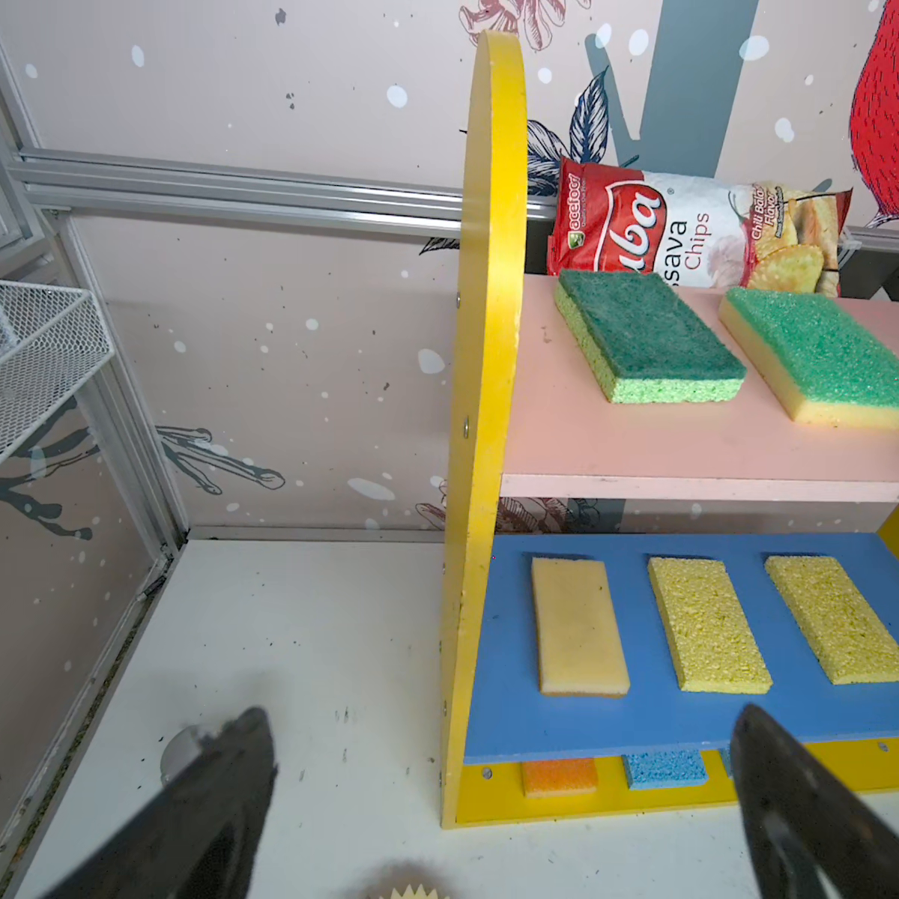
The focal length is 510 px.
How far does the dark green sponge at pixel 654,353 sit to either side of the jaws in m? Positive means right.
+0.082
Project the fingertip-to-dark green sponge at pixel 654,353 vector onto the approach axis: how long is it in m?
0.185
